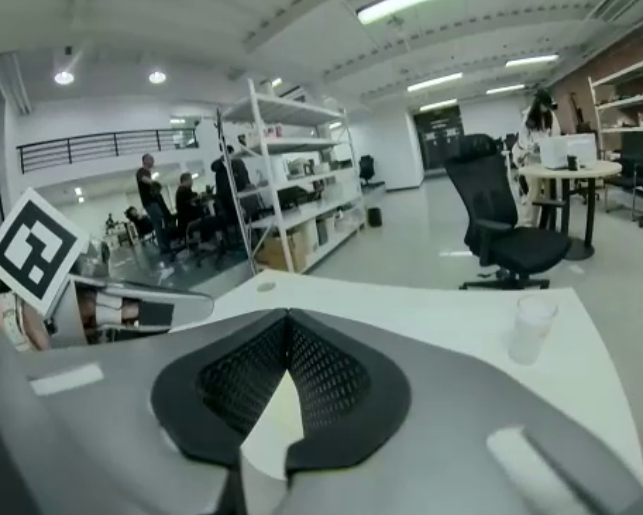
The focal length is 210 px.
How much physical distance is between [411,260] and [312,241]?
3.386ft

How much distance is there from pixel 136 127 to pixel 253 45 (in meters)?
5.971

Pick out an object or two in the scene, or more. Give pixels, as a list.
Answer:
- plate (261, 423)

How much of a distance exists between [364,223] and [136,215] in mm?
5161

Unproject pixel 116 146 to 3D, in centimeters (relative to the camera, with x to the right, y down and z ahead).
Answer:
(-608.1, -301.0, 398.3)

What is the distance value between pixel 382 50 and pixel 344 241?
3126 mm

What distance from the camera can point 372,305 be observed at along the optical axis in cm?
43.6

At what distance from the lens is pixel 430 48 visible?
2.326 metres

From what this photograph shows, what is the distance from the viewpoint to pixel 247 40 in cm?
153.6

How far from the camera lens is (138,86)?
3.251 metres

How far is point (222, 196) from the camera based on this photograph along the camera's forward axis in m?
1.993

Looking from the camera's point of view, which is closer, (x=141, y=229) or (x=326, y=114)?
(x=326, y=114)

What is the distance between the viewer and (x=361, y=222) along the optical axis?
309.1 centimetres

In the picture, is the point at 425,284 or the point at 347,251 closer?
the point at 425,284

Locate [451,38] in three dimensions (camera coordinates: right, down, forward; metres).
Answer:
(2.026, -2.917, 1.809)

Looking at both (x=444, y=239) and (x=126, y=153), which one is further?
(x=126, y=153)

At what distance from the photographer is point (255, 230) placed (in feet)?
7.003

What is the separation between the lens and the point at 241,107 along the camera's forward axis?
151.3 cm
